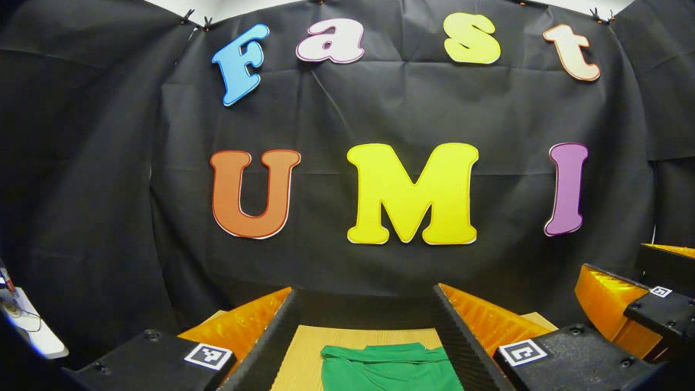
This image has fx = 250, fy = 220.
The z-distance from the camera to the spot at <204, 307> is 661 millimetres.
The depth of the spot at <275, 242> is 617 millimetres.
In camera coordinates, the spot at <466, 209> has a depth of 568 millimetres.
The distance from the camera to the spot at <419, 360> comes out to 460 millimetres.
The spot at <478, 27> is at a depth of 510 millimetres.
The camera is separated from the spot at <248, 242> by 624 millimetres.
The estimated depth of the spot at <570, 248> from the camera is 502 millimetres.
